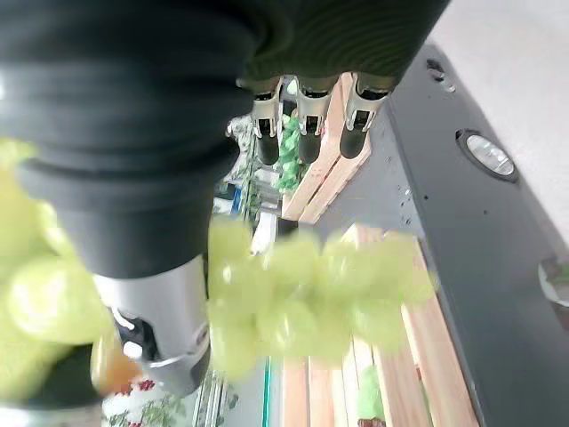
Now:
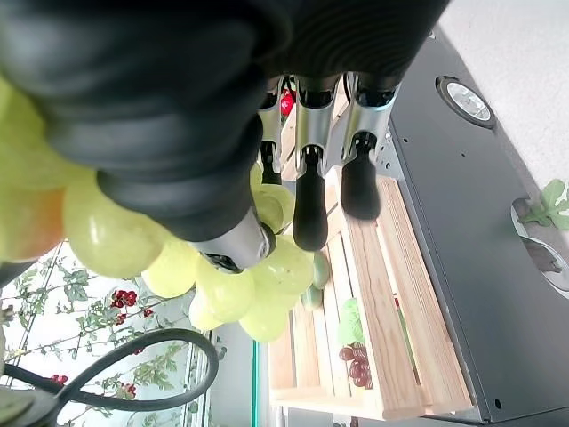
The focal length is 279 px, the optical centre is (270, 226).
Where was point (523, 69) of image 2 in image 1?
[545, 125]
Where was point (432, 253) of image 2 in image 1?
[456, 321]
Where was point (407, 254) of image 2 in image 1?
[430, 320]
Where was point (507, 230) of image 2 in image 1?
[535, 294]
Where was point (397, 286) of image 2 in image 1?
[420, 356]
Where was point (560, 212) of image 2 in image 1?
out of view
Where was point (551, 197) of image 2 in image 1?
out of view
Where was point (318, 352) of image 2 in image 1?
[335, 414]
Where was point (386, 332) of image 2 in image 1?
[408, 410]
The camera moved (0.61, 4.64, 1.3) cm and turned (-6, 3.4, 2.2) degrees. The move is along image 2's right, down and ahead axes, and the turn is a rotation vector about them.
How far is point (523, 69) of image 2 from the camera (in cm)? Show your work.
Match in image 1: (545, 125)
Lens distortion: small
Corrected for the turn = (545, 125) rotated by (6, -3.4, -2.2) degrees = (521, 87)
Parallax in y = 87 - 69 = 18 px
Pixels from centre = 87 - 226 = -139 px
Depth = (focal length * move down - pixels from centre * move ahead) / parallax = (279 * 4.64 - (-139) * 1.3) / 18 = (1294.56 - (-180.7)) / 18 = 1475.26 / 18 = 82.0 cm
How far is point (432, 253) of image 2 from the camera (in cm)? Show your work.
Match in image 1: (456, 321)
Lens distortion: small
Corrected for the turn = (456, 321) rotated by (6, -3.4, -2.2) degrees = (431, 280)
Parallax in y = 280 - 253 = 27 px
Pixels from centre = 280 - 226 = 54 px
Depth = (focal length * move down - pixels from centre * move ahead) / parallax = (279 * 4.64 - 54 * 1.3) / 27 = (1294.56 - 70.2) / 27 = 1224.36 / 27 = 45.3 cm
